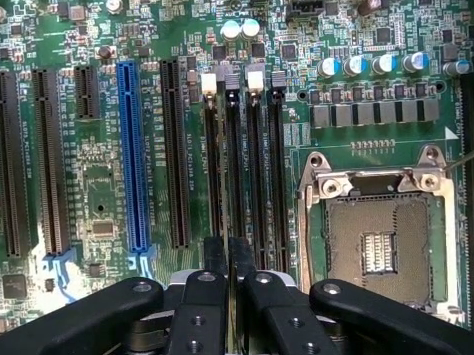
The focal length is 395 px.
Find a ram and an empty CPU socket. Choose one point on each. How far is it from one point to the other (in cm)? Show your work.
Ram: at (213, 164), depth ~ 19.4 cm
Empty CPU socket: at (376, 244), depth ~ 19.3 cm
Gap across the image ~ 9.0 cm
Depth gap = 19.4 - 19.3 = 0.1 cm
Straight-line distance = sqrt(gap across the image**2 + depth gap**2) = sqrt(9.0**2 + 0.1**2) = 9.0 cm
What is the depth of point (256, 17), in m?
0.192
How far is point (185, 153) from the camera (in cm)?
19.3
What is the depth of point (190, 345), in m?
0.078
